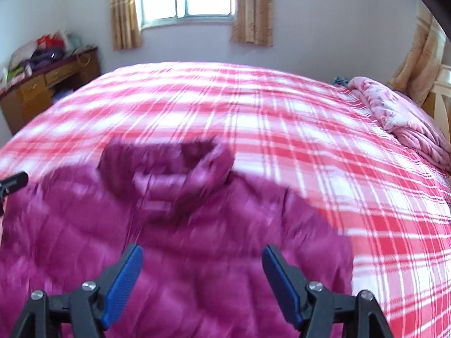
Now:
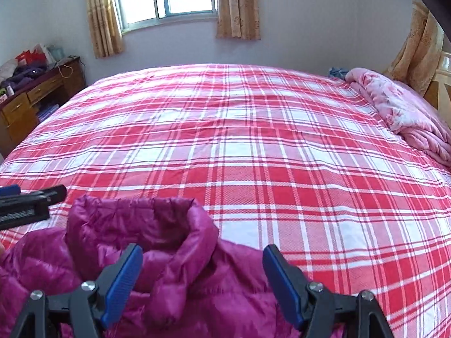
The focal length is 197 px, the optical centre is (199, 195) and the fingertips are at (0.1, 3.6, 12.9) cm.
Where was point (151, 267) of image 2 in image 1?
[176, 186]
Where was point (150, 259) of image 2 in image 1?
[175, 182]
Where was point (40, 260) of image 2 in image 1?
[71, 182]
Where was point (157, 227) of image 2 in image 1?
[182, 161]
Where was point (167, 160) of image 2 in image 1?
[186, 129]
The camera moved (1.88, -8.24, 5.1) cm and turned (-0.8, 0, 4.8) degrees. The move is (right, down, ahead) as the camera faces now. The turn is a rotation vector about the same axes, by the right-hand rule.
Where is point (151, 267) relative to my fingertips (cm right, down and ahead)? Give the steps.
Same point in image 1: (176, 186)
Lens distortion: small
Corrected for the turn = (176, 186) rotated by (0.8, 0, -4.8) degrees = (175, 185)
Parallax in y = 185 - 267 = -82 px
Pixels from centre = 185 - 195 = -10 px
Depth = (focal length × move down - pixels from centre × move ahead) / parallax = (197 × (-8.24) - (-10) × 5.1) / (-82) = (-1623.28 - (-51)) / (-82) = -1572.28 / (-82) = 19.2 cm
Right of the camera ≈ -5.0 cm
Down from the camera ≈ 7.4 cm
From the fingertips = (right, down, depth) - fingertips = (-5.0, 7.4, 19.2) - (0.1, 3.6, 12.9) = (-5.1, 3.8, 6.3) cm
Would closing now pinch that exact spot? no
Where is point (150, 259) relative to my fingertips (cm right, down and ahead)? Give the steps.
Same point in image 1: (175, 182)
Lens distortion: small
Corrected for the turn = (175, 182) rotated by (0.8, 0, -4.8) degrees = (174, 181)
Parallax in y = 181 - 259 = -78 px
Pixels from centre = 181 - 195 = -14 px
Depth = (focal length × move down - pixels from centre × move ahead) / parallax = (197 × (-8.24) - (-14) × 5.1) / (-78) = (-1623.28 - (-71.4)) / (-78) = -1551.88 / (-78) = 19.9 cm
Right of the camera ≈ -5.3 cm
Down from the camera ≈ 6.9 cm
From the fingertips = (right, down, depth) - fingertips = (-5.3, 6.9, 19.9) - (0.1, 3.6, 12.9) = (-5.4, 3.3, 7.0) cm
Would closing now pinch that exact spot? no
